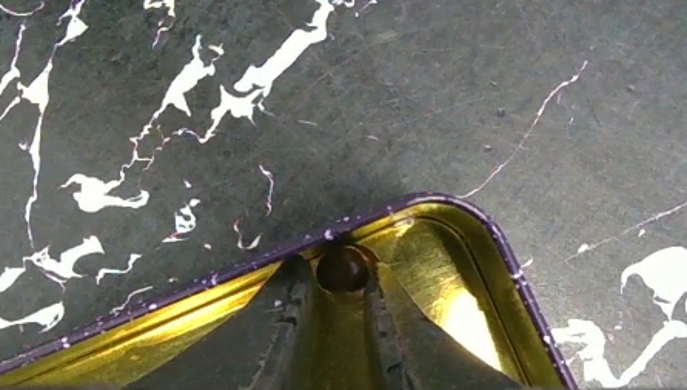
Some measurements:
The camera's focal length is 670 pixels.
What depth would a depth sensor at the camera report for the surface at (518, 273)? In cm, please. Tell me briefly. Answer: Depth: 15.9 centimetres.
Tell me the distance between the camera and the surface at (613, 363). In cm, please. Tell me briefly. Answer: Roughly 16.5 centimetres from the viewpoint.
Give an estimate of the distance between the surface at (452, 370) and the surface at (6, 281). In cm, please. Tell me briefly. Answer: My estimate is 14.0 centimetres.
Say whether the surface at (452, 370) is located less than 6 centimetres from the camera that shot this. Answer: No.
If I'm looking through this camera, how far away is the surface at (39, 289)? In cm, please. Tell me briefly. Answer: The surface at (39, 289) sits about 17.8 centimetres away.
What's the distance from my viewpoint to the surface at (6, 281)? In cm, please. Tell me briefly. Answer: 17.8 centimetres.
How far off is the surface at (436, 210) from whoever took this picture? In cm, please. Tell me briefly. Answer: The camera is 17.0 centimetres from the surface at (436, 210).
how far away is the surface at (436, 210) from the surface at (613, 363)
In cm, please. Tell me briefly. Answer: Straight line: 5.8 centimetres.
